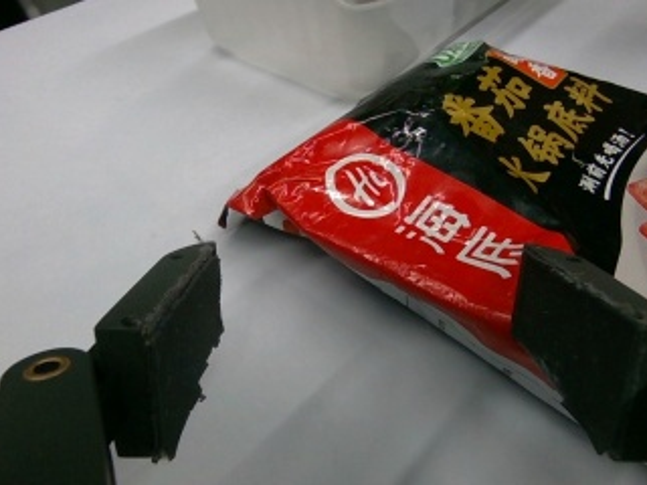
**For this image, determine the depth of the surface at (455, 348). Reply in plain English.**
The surface at (455, 348) is at a depth of 139 millimetres.

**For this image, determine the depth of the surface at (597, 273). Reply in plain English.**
The surface at (597, 273) is at a depth of 80 millimetres.

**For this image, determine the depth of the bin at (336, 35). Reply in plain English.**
The bin at (336, 35) is at a depth of 195 millimetres.

